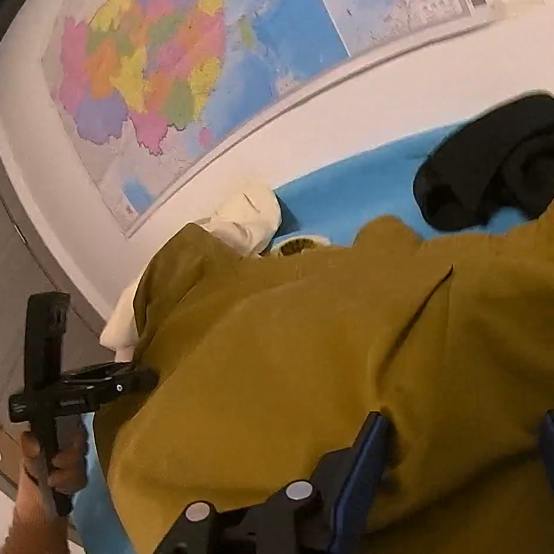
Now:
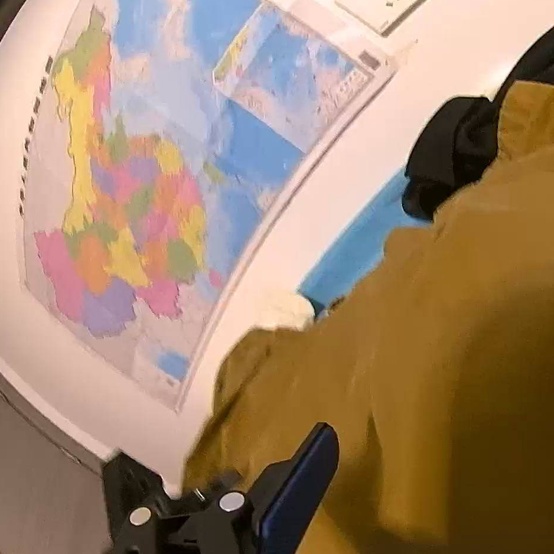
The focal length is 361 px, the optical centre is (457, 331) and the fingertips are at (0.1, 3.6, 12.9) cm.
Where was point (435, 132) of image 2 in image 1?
[496, 131]
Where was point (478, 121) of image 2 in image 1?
[549, 145]
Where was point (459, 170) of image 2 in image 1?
[489, 193]
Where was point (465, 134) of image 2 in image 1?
[523, 158]
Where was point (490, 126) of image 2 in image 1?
out of view
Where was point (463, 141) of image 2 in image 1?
[515, 166]
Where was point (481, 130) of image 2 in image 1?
[544, 165]
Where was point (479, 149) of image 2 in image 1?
[525, 194]
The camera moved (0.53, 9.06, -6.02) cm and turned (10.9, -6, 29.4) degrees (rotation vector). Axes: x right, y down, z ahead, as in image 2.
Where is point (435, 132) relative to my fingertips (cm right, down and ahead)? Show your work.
Same point in image 1: (496, 131)
Lens distortion: too large to triangulate
Depth: about 28.6 cm
Right of the camera: about -2.0 cm
Down from the camera: about -17.7 cm
From the fingertips = (right, down, depth) - fingertips = (-2.0, -17.7, 28.6) - (0.1, 3.6, 12.9) = (-2.1, -21.3, 15.7) cm
If I closed now, would that point be between the fingertips? no
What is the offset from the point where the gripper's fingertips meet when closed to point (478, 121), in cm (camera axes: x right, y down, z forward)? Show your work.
Same point in image 1: (549, 145)
Lens distortion: too large to triangulate
Depth: about 27.0 cm
Right of the camera: about 1.8 cm
Down from the camera: about -17.9 cm
From the fingertips = (right, down, depth) - fingertips = (1.8, -17.9, 27.0) - (0.1, 3.6, 12.9) = (1.7, -21.5, 14.1) cm
If I closed now, would that point be between the fingertips? no
